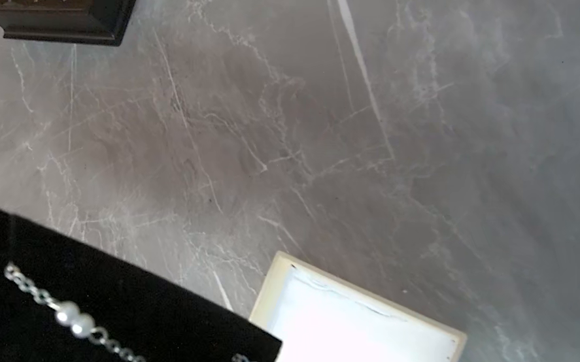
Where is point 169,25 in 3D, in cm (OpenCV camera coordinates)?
(-9.3, -10.8, 33.0)

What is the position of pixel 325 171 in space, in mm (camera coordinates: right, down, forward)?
(17, -4, 260)

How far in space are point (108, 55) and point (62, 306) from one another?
0.314m

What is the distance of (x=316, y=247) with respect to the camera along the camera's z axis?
0.813 feet

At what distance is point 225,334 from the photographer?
8.7 centimetres

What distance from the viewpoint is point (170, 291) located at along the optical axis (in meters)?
0.081

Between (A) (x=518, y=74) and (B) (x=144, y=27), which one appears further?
(B) (x=144, y=27)

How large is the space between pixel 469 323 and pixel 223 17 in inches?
9.10

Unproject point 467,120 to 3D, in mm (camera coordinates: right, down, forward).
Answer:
(82, -26, 248)

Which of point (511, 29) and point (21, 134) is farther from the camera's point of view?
point (21, 134)

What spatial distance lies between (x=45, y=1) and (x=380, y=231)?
0.978ft

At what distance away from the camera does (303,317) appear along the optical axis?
0.236 meters

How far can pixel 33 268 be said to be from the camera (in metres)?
0.070

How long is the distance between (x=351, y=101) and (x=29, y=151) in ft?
0.859

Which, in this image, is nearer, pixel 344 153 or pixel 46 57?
pixel 344 153

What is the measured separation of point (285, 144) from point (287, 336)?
10.4 centimetres

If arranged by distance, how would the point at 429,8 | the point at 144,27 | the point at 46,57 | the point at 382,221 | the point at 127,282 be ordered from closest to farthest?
the point at 127,282, the point at 382,221, the point at 429,8, the point at 144,27, the point at 46,57

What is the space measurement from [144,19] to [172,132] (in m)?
0.100

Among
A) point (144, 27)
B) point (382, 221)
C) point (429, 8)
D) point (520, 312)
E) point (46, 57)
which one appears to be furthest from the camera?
point (46, 57)

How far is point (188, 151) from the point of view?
291 millimetres

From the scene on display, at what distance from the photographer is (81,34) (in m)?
0.348

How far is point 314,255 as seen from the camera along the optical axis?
247mm

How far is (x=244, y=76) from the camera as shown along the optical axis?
29.6 cm
